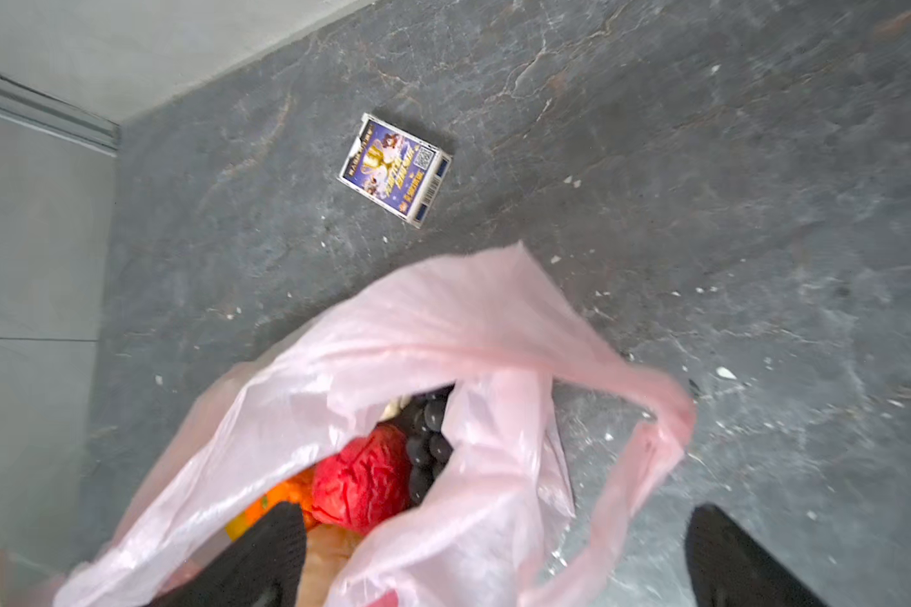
Prompt: For a two-finger grasp, how wide is the small box?
(A) 0.2 in
(B) 0.5 in
(C) 1.1 in
(D) 2.3 in
Response: D

Prompt: Find the depth of the small box.
(A) 13.9 in
(B) 6.8 in
Response: A

Prompt: how far the small box near (396, 165) from the red fruit near (362, 477)
(A) 14.7 in
(B) 8.6 in
Response: B

